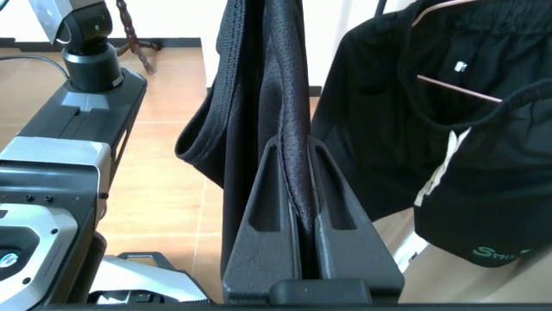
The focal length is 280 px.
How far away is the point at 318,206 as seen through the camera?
0.095m

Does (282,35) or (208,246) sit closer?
(282,35)

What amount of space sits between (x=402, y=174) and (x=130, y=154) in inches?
56.61

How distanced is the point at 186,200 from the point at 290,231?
133.4cm

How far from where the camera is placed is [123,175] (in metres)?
1.415

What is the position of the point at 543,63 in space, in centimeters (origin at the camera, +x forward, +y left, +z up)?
(35.9, -35.3, 12.0)

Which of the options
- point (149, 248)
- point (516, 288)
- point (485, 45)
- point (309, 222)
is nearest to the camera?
point (309, 222)

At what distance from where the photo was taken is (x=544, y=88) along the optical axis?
1.056 feet

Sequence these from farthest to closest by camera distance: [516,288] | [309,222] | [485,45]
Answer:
[516,288] → [485,45] → [309,222]

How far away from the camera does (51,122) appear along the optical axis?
0.454 metres

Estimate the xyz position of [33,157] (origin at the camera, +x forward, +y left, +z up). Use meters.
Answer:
(0.400, 0.353, -0.003)

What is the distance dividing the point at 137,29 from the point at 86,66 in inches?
85.04

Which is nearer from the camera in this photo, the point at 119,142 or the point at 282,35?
the point at 282,35

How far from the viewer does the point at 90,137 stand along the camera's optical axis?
446 mm

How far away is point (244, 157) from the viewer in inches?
6.19

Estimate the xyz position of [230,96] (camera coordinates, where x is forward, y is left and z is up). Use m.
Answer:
(0.145, 0.023, 0.031)

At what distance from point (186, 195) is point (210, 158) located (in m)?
1.265

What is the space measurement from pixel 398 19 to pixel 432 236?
428mm

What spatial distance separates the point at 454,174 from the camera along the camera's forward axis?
43.9 centimetres

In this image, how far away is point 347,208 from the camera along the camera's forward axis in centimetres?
9.6

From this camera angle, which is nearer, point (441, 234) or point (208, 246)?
point (441, 234)

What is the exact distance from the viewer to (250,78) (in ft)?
0.488

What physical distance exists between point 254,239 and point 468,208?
52.9 cm
